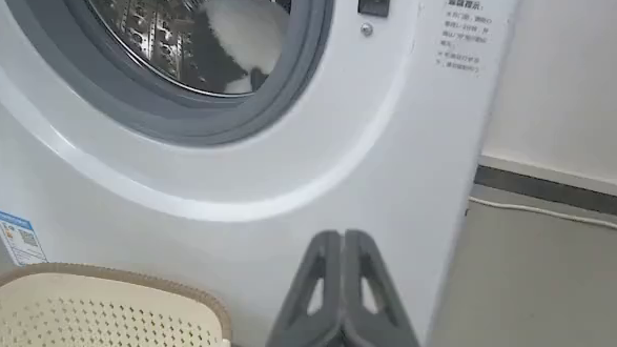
**Quick one: depth of the point at [480, 104] (centimeters)? Answer in a sentence.**
The point at [480, 104] has a depth from the camera of 36.4 cm.

**Quick check: how far is the point at [307, 168] from the point at [173, 258] (centimeters)? Answer in a sentence.**
The 3D distance between the point at [307, 168] and the point at [173, 258] comes to 23.1 cm.

**i need the depth for the point at [173, 258]
Answer in centimeters. Answer in a sentence.**
From the lens, the point at [173, 258] is about 61.0 cm away.

**Estimate how far the point at [480, 104] lies from the point at [172, 289] in the physical scene. Answer in centimeters. Answer in a sentence.**
The distance separating the point at [172, 289] and the point at [480, 104] is roughly 40.0 cm.

**What's the distance from my viewpoint to the point at [557, 18] (centimeters)? Answer in a sentence.**
The point at [557, 18] has a depth from the camera of 80.9 cm.

